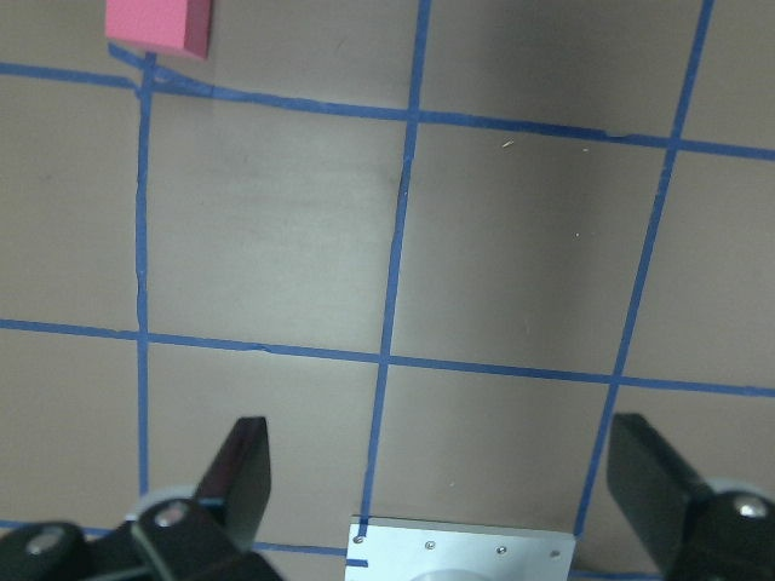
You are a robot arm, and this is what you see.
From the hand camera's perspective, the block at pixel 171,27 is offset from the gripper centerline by 18 centimeters up.
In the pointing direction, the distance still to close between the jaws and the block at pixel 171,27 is 30 centimeters.
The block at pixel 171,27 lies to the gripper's left.
